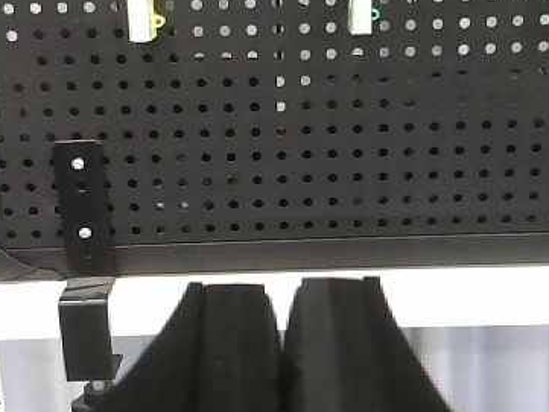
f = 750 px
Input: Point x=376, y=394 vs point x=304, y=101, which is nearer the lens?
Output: point x=376, y=394
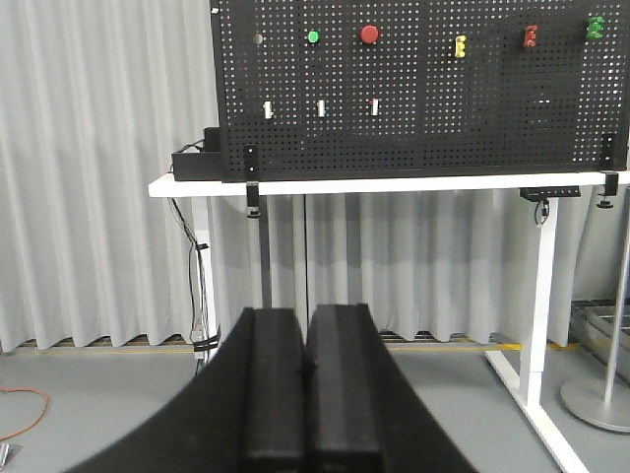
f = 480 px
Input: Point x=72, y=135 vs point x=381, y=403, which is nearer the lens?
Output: point x=381, y=403
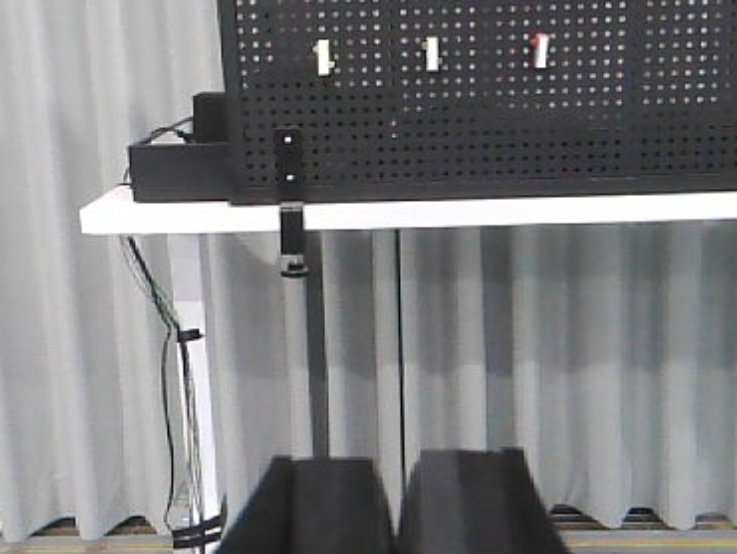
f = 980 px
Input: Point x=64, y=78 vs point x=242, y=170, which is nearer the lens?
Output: point x=242, y=170
